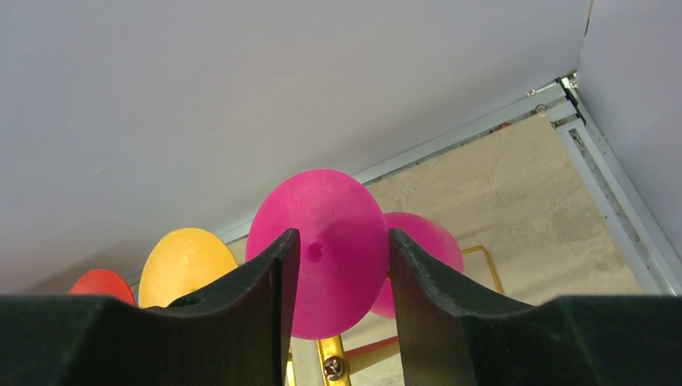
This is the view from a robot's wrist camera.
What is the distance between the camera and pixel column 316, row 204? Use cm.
The camera is 15.5 cm from pixel column 316, row 204.
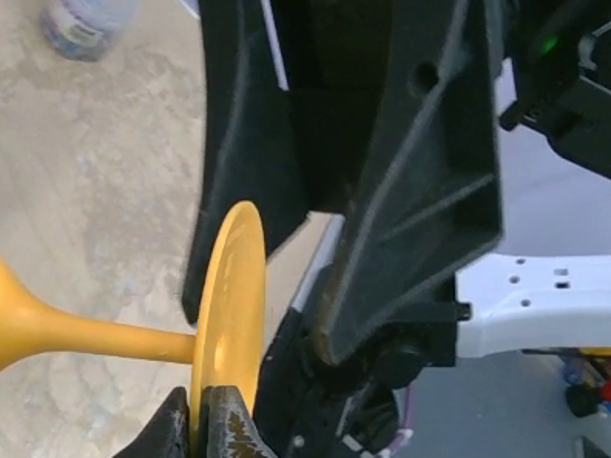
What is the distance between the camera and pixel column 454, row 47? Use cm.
The camera is 19.0 cm from pixel column 454, row 47.
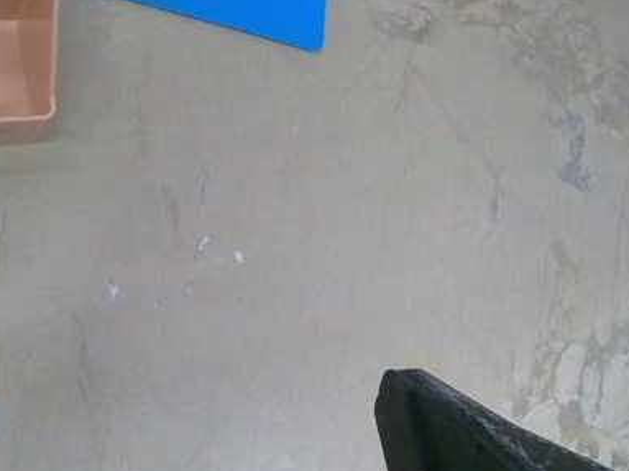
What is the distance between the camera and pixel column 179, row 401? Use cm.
The camera is 34.9 cm from pixel column 179, row 401.
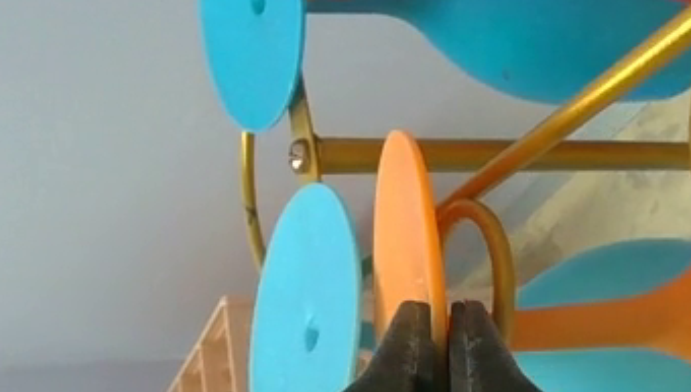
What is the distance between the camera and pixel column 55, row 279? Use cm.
The camera is 73.3 cm from pixel column 55, row 279.
